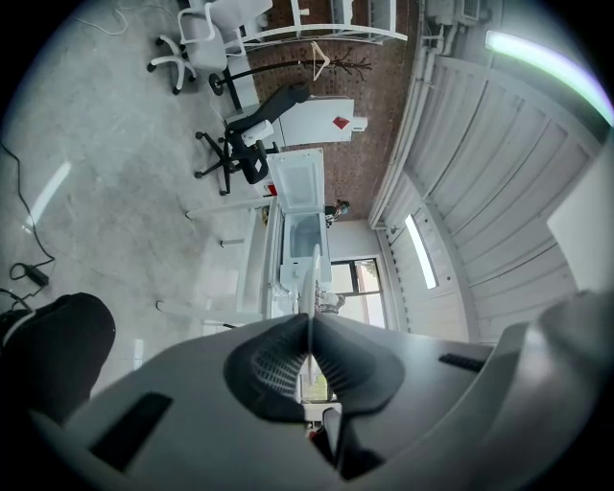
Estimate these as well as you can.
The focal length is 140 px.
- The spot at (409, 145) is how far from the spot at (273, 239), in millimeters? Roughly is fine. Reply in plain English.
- The distance from the spot at (273, 239) to the spot at (409, 145) is 2269mm.
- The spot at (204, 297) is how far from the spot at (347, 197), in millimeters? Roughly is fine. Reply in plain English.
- The distance from the spot at (347, 197) to the spot at (204, 297) is 2936mm.
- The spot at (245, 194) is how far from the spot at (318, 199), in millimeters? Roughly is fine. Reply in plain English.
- The distance from the spot at (318, 199) to the spot at (245, 194) is 1431mm.
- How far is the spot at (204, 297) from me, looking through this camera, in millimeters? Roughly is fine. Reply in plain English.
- Relative to the camera, the spot at (204, 297) sits at a depth of 942mm.
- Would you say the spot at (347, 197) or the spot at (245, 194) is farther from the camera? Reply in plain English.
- Depth comparison of the spot at (347, 197) and the spot at (245, 194): the farther is the spot at (347, 197).
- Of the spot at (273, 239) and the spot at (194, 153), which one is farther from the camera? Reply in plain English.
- Between the spot at (194, 153) and the spot at (273, 239), the object deeper in the scene is the spot at (194, 153).
